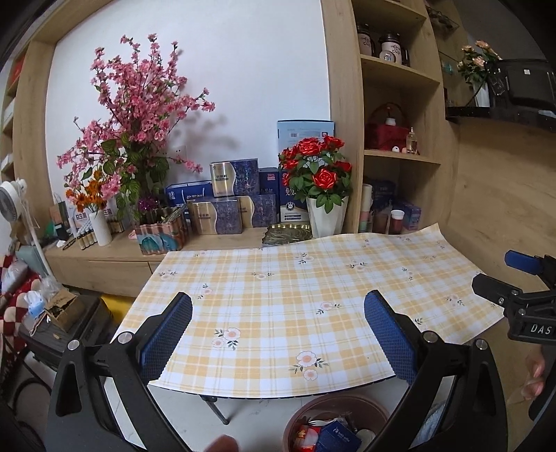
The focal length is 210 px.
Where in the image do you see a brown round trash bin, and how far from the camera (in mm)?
(309, 410), 387 mm

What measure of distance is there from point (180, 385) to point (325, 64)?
1348mm

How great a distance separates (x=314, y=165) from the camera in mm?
690

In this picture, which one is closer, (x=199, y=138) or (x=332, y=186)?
(x=332, y=186)

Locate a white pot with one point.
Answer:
(323, 212)

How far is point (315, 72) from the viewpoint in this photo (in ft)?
2.824

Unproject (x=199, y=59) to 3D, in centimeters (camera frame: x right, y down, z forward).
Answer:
(-40.5, -90.2, 80.4)

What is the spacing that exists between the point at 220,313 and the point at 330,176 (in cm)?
54.0

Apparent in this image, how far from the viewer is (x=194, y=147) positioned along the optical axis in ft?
3.314

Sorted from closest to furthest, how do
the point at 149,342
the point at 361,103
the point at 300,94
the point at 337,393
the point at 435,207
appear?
the point at 149,342
the point at 337,393
the point at 361,103
the point at 435,207
the point at 300,94

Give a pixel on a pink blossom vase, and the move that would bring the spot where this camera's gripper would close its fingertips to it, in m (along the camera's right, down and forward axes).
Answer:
[139, 114], offset (-0.570, -0.519, 0.524)

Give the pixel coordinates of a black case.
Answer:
[76, 323]

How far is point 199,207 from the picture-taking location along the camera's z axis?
0.934 m

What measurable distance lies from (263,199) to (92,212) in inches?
37.23

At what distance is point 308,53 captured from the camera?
812mm

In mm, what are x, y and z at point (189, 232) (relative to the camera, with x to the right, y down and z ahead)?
(-440, 8, 1017)

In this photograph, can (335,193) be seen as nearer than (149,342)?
No

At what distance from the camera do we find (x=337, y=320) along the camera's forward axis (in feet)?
1.503

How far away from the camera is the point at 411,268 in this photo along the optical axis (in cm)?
61.1

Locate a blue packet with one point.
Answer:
[335,438]

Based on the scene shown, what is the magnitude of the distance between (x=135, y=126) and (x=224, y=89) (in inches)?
18.73

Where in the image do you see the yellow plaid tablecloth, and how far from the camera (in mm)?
(278, 274), 639 mm

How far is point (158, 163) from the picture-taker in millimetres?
920
